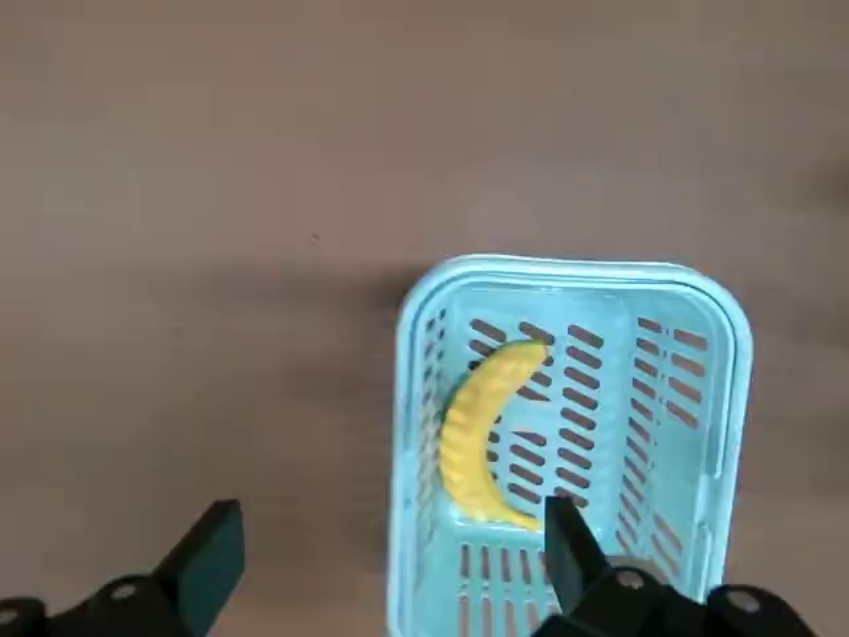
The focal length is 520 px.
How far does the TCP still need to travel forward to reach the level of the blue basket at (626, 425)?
26cm
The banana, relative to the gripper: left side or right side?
Right
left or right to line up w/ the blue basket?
Right
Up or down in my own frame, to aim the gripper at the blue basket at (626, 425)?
Down
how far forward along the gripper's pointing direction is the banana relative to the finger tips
27cm
